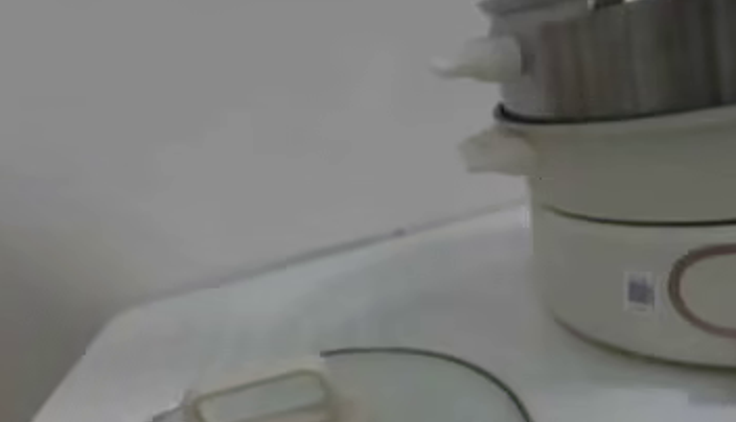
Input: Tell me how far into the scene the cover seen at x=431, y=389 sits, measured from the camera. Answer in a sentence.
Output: In camera coordinates, the cover seen at x=431, y=389 has a depth of 0.441 m.
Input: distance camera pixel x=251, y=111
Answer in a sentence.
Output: The distance between the camera and pixel x=251, y=111 comes out to 0.747 m.
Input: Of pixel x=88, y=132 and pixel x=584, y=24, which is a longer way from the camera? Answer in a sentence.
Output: Out of pixel x=88, y=132 and pixel x=584, y=24, the one further from the camera is pixel x=88, y=132.
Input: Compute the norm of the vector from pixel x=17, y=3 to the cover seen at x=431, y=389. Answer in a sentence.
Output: Measured point to point, pixel x=17, y=3 and the cover seen at x=431, y=389 are 0.591 m apart.
